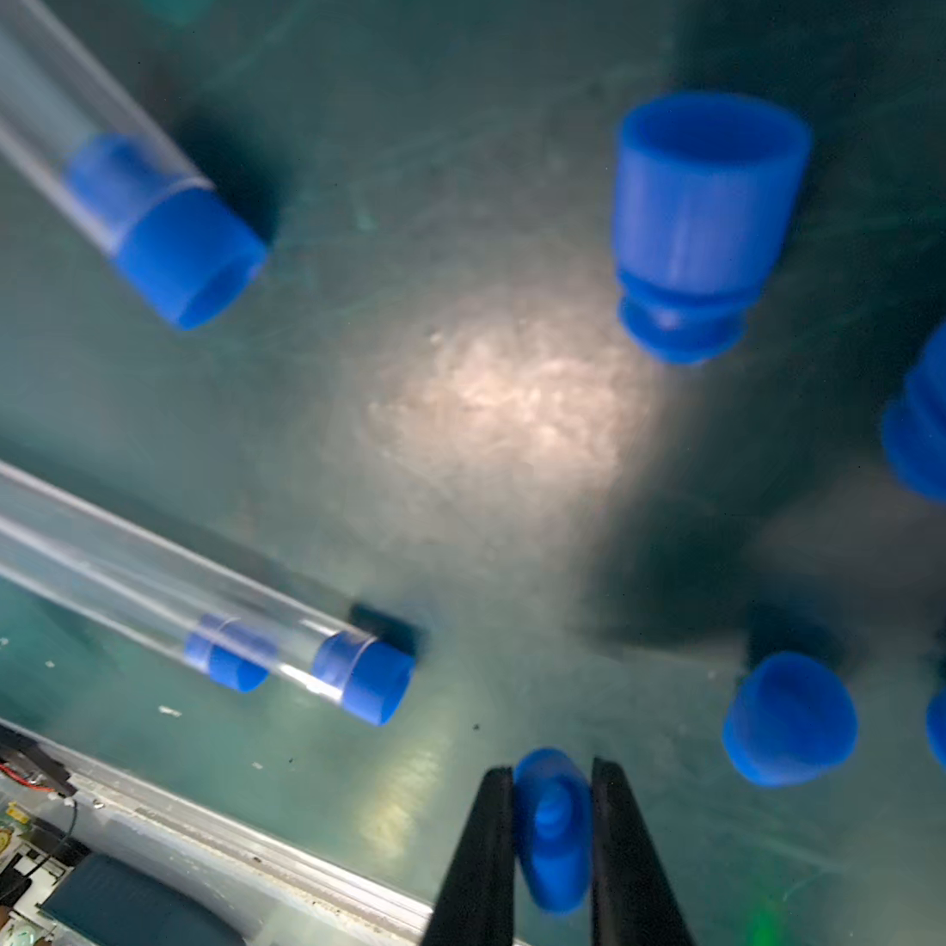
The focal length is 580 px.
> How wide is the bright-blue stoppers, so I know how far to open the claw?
about 1.6 cm
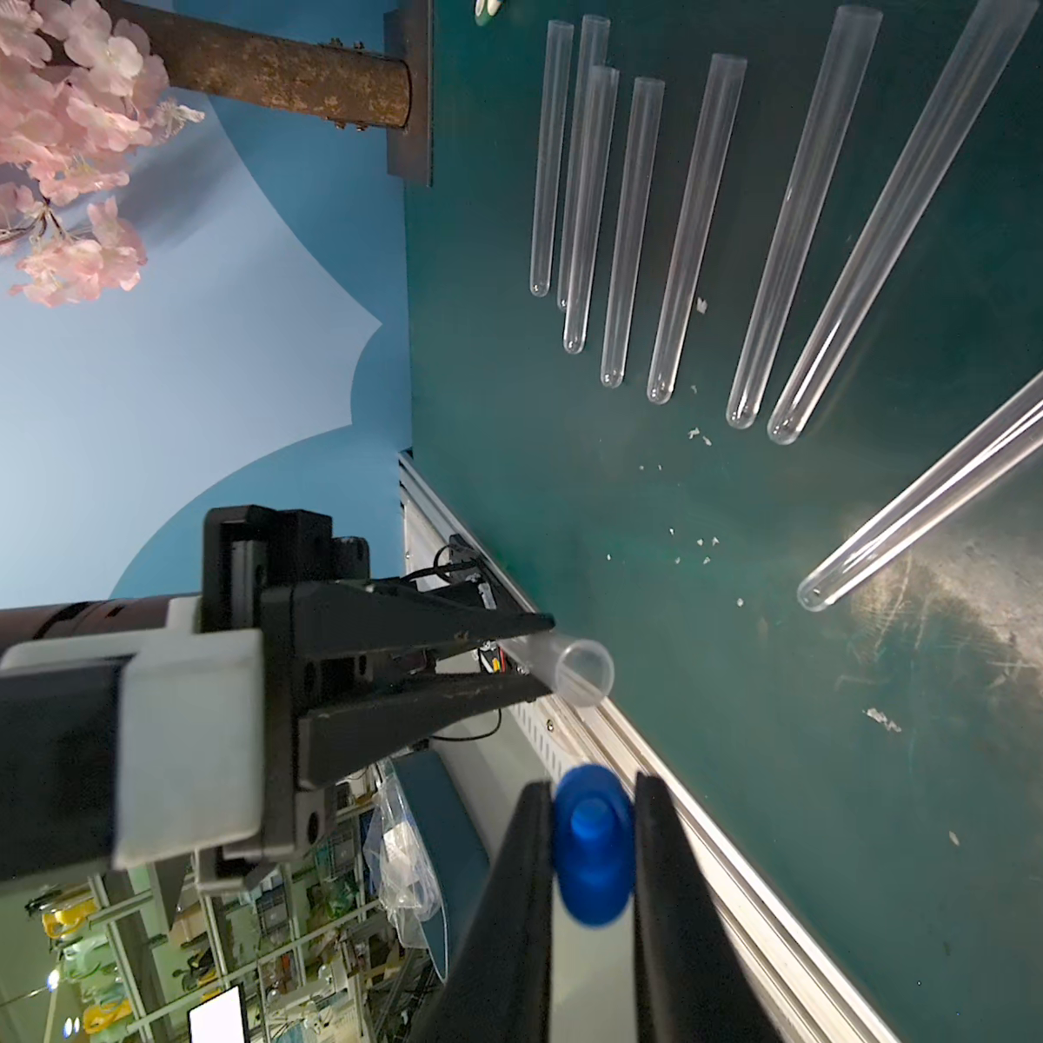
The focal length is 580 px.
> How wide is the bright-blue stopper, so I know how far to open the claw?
about 1.2 cm
